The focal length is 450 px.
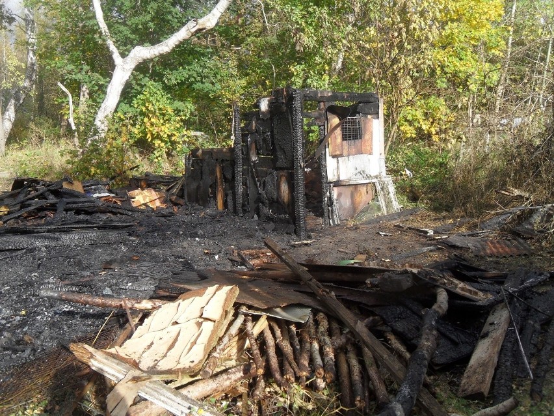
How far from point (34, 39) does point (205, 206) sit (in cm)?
1666

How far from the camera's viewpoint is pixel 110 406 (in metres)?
3.14

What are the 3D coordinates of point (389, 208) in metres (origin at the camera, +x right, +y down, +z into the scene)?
(2.61, 0.02, 10.38)

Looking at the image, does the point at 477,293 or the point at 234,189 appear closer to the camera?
the point at 477,293

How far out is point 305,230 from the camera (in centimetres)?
862

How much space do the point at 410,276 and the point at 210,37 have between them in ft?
59.2

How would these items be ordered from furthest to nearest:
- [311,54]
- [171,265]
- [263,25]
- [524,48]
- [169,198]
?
[263,25] > [311,54] > [169,198] > [524,48] > [171,265]

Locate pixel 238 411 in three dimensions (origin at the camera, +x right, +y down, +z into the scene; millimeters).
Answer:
(-301, 1583, 3496)

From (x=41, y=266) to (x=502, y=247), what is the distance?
7313mm

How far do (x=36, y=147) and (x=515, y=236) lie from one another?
1993 cm

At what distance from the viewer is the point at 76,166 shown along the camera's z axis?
1314 centimetres

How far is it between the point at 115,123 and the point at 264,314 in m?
12.1

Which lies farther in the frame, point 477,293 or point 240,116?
point 240,116

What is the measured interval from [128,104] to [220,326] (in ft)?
51.0

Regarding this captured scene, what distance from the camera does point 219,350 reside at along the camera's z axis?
147 inches

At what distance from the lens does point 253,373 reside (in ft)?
12.3

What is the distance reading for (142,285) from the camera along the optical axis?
588 centimetres

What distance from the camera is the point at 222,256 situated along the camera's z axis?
297 inches

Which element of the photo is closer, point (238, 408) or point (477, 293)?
point (238, 408)

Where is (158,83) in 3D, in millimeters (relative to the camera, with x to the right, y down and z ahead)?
(-4504, -4740, 17156)

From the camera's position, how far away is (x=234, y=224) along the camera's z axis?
960 cm

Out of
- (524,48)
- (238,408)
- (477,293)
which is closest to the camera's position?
(238,408)

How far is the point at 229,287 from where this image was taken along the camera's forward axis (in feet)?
14.0
